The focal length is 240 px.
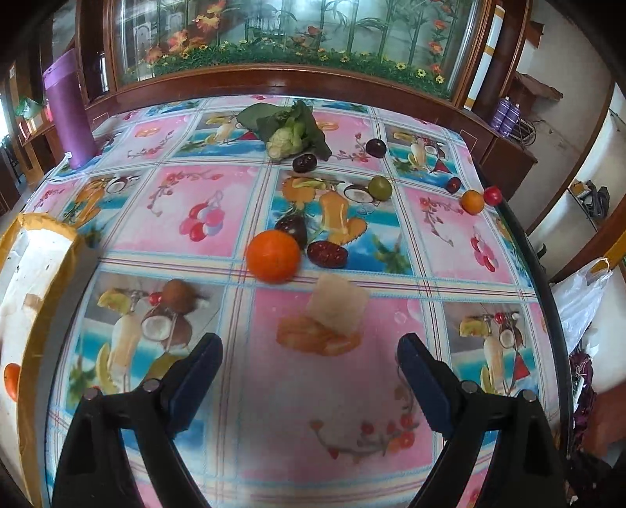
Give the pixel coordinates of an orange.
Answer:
(11,381)

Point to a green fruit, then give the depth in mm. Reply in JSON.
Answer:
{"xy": [380, 188], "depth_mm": 224}

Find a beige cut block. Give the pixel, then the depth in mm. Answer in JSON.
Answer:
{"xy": [337, 310], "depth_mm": 135}

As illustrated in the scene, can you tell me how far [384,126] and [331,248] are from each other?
10.76 inches

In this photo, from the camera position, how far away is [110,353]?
118 mm

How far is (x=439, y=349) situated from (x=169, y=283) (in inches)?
7.57

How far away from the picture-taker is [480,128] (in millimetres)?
821

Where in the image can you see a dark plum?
(292,229)

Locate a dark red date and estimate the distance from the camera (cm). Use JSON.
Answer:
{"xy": [328, 253], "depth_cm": 17.1}

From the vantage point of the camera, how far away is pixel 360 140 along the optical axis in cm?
30.4

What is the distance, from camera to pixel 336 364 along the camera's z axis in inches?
5.55

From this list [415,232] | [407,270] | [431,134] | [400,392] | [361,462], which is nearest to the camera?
[361,462]

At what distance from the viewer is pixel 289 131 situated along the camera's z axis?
23.1 cm

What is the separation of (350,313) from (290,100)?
36.4 cm

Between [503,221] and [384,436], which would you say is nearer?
[384,436]

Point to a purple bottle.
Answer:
[69, 113]

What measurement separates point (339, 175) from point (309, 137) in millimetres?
55

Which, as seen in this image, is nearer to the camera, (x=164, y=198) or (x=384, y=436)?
(x=384, y=436)

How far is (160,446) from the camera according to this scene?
1.65 inches

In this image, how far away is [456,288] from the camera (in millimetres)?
185

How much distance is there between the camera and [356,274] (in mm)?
180

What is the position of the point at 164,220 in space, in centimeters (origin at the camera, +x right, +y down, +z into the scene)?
(-13.1, -4.4, 18.8)

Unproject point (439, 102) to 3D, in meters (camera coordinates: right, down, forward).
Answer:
(0.631, -0.812, 0.829)
